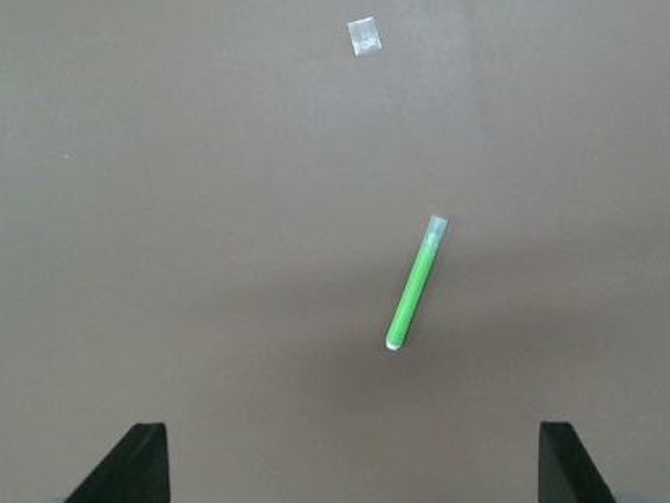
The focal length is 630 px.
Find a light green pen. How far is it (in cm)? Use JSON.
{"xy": [424, 263], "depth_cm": 56.2}
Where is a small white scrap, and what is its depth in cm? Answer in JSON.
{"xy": [362, 30], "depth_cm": 54.4}
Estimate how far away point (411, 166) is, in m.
0.559
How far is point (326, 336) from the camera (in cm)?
58.5
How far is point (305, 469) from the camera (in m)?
0.606
